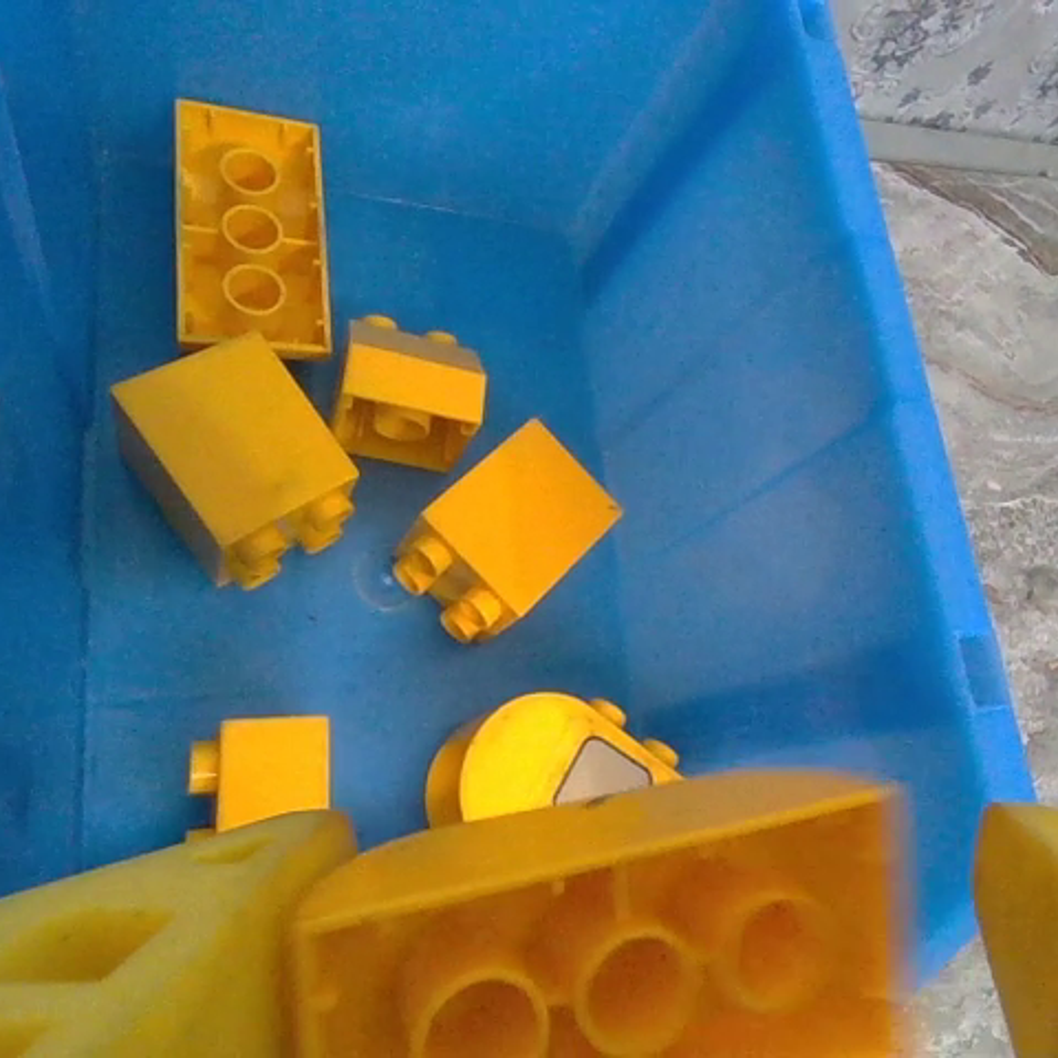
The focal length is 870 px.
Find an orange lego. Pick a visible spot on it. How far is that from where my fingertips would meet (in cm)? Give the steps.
Where the fingertips would meet: pixel (662, 855), depth ≈ 9.3 cm
Orange lego: pixel (519, 519), depth ≈ 19.8 cm
Ahead = object depth - fingertip depth = 19.8 - 9.3 = 10.5 cm
Right of the fingertips ≈ -3.1 cm
Down from the fingertips ≈ -3.8 cm
Straight-line distance = sqrt(ahead^2 + right^2 + down^2) = sqrt(10.5^2 + (-3.1)^2 + (-3.8)^2) = 11.6 cm
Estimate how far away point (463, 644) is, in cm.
21.4
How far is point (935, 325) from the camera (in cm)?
34.5
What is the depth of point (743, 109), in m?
0.191
